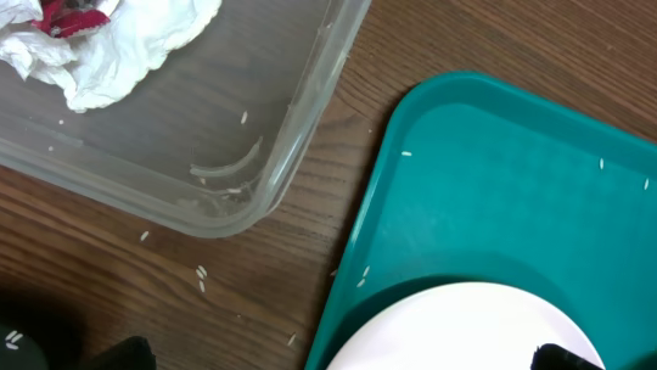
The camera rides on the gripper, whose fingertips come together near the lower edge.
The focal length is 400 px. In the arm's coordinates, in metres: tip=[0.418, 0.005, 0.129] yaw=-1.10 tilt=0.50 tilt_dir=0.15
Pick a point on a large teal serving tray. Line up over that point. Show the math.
Large teal serving tray: pixel (517, 205)
Going straight down, the gripper lands at: (303, 282)
Gap right in the picture ≈ 0.134 m
Gap up in the picture ≈ 0.046 m
Picture right, in the arm's axes = (cos(yaw), sin(yaw)) = (cos(-1.10), sin(-1.10)) = (0.454, -0.891)
Picture up, in the arm's axes = (-sin(yaw), cos(yaw)) = (0.891, 0.454)
Move = gap right * picture right + gap up * picture up = 0.134 * (0.454, -0.891) + 0.046 * (0.891, 0.454) = (0.102, -0.099) m
New position = tip + move = (0.418, 0.005) + (0.102, -0.099) = (0.520, -0.094) m
Length of the move = sqrt(0.102^2 + (-0.099)^2) = 0.142 m
Lined up before moving (within 0.02 m)? 0.142 >= 0.02, so no
